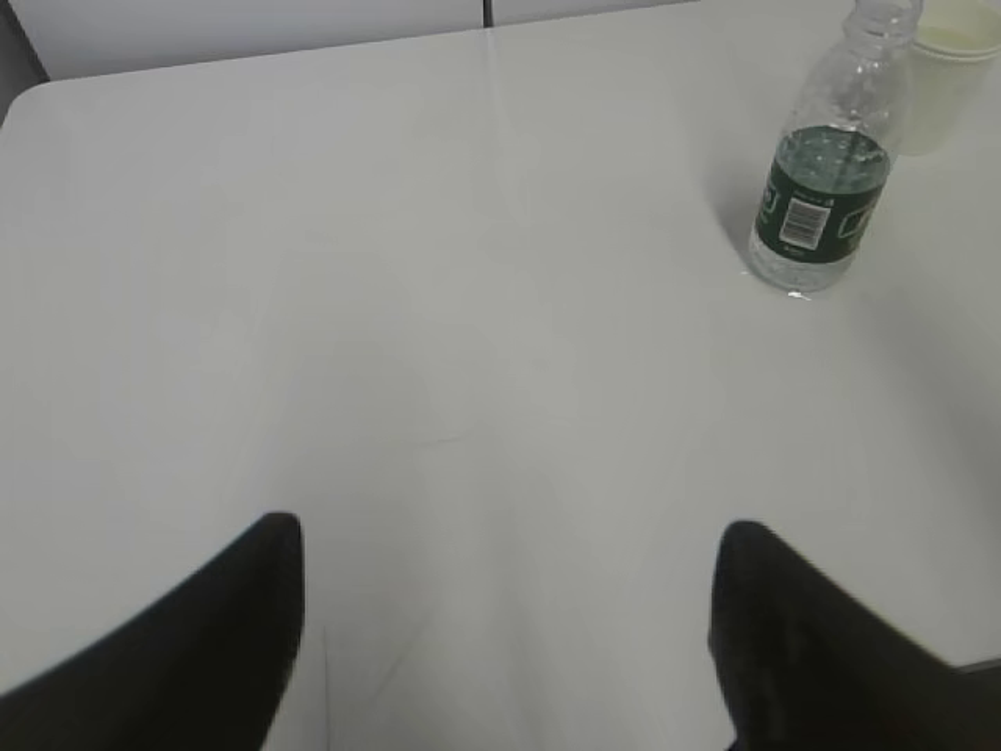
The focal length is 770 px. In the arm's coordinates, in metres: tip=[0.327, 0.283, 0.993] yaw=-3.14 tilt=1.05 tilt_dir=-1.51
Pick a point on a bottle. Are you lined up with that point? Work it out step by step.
Bottle: at (821, 180)
Where the gripper would land if lowered straight down: below the image
Offset right in the image ≈ 0.152 m
Offset up in the image ≈ 0.281 m
Image right, in the arm's axes = (cos(yaw), sin(yaw)) = (cos(-3.14), sin(-3.14)) = (-1.000, -0.002)
Image up, in the arm's axes = (-sin(yaw), cos(yaw)) = (0.002, -1.000)
Move = offset right × image right + offset up × image up = 0.152 × (-1.000, -0.002) + 0.281 × (0.002, -1.000) = (-0.151, -0.281) m
New position = tip + move = (0.327, 0.283) + (-0.151, -0.281) = (0.176, 0.002) m
Length of the move = √((-0.151)² + (-0.281)²) = 0.319 m
Lined up (within 0.02 m)? 0.319 ≥ 0.02, so no
